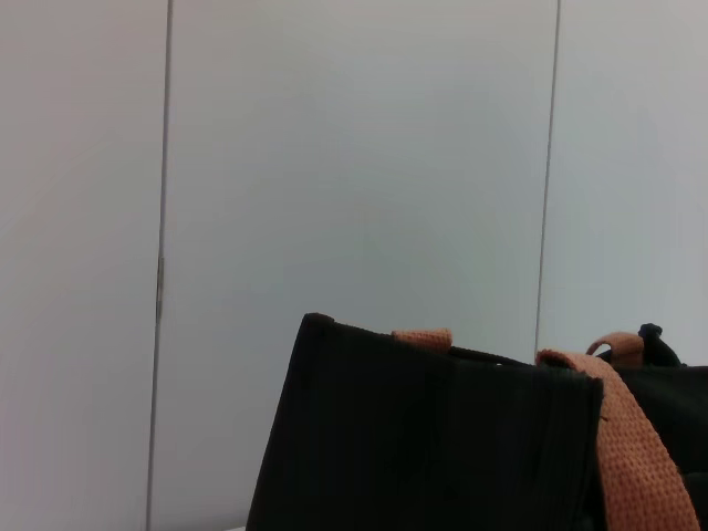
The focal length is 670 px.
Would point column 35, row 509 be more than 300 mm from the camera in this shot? Yes.
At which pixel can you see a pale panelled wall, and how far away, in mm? column 355, row 166, 584 mm
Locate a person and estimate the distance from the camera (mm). No person in this image.
